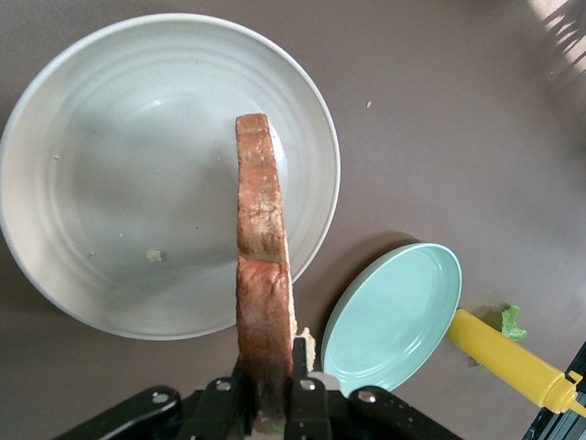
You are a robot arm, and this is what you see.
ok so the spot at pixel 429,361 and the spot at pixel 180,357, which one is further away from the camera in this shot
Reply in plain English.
Between the spot at pixel 429,361 and the spot at pixel 180,357, the more distant from the lens is the spot at pixel 429,361.

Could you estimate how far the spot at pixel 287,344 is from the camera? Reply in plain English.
Seen from the camera, the spot at pixel 287,344 lies at a depth of 0.118 meters.

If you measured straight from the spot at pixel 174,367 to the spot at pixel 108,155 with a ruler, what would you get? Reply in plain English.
The direct distance between the spot at pixel 174,367 and the spot at pixel 108,155 works out to 0.174 meters.

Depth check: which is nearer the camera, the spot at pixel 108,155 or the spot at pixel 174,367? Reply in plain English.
Of the spot at pixel 108,155 and the spot at pixel 174,367, the lower depth value goes to the spot at pixel 108,155.

